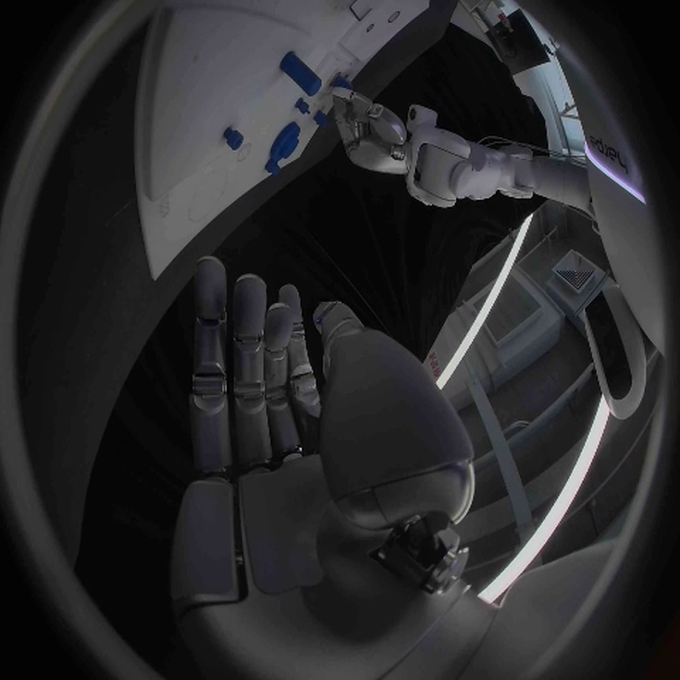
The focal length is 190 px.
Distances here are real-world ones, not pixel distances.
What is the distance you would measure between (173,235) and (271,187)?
0.30m

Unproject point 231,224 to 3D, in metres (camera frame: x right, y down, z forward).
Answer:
(-0.206, -0.183, 0.321)

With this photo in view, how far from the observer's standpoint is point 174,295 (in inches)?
9.91

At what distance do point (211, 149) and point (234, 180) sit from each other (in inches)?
4.40

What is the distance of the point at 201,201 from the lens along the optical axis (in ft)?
0.54

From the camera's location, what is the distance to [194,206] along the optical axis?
158 millimetres

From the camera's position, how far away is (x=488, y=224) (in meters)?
0.92

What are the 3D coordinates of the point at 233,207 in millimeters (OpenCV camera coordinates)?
(-175, -181, 269)

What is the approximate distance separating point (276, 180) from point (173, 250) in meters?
0.30

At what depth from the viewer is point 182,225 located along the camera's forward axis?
15.7cm

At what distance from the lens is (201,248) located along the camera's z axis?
0.851 ft

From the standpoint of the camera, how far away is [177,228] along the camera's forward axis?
15.3 cm

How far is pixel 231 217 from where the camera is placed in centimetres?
29.4

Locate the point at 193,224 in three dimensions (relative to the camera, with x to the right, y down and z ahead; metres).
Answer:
(-0.173, -0.112, 0.178)

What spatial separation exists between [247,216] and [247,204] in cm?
5.3

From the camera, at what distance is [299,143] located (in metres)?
0.31
